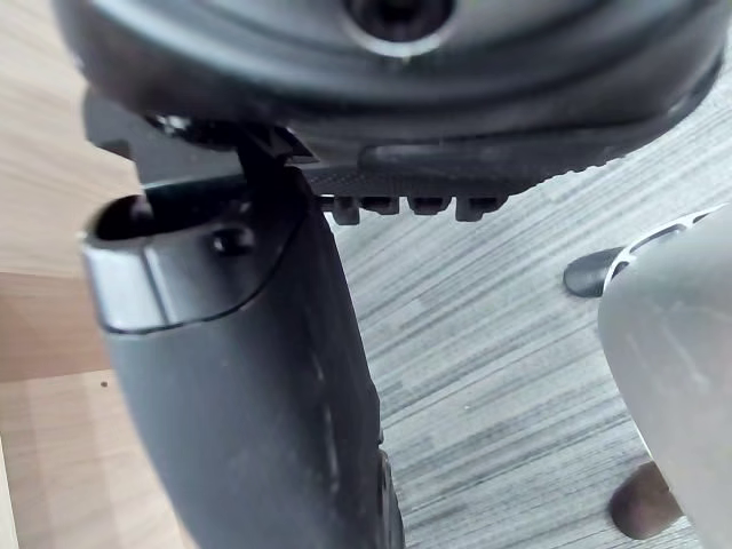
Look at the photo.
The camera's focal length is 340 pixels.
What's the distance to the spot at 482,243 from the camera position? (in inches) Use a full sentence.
The camera is separated from the spot at 482,243 by 24.0 in.
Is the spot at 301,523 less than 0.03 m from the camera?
no
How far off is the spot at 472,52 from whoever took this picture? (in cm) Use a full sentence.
The spot at 472,52 appears at a camera distance of 4.7 cm.
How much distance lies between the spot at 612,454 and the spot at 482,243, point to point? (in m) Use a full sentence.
A string stretched from the spot at 612,454 to the spot at 482,243 would measure 0.377 m.
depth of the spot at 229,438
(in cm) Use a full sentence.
Relative to the camera, the spot at 229,438 sits at a depth of 5.7 cm.
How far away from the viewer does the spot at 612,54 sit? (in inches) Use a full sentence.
From the lens, the spot at 612,54 is about 1.8 in away.
